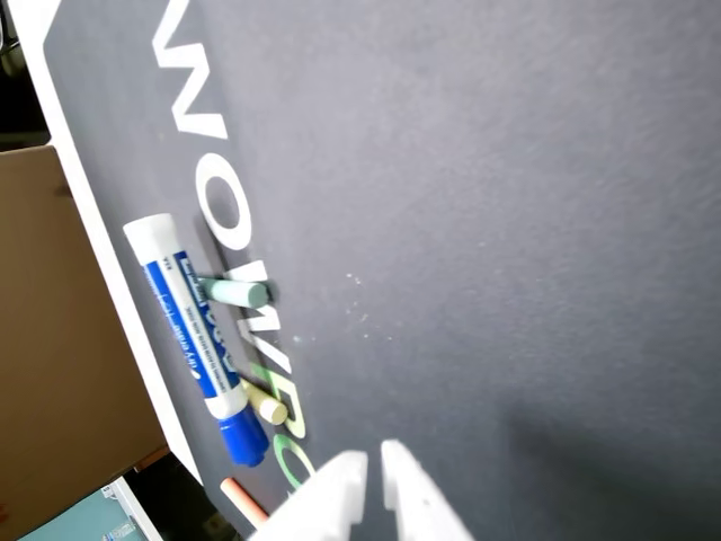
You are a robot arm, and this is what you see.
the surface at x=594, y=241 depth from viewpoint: 3 in.
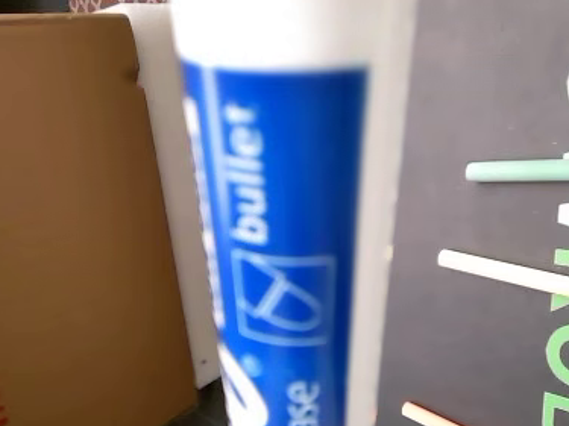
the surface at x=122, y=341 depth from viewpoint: 19 in.
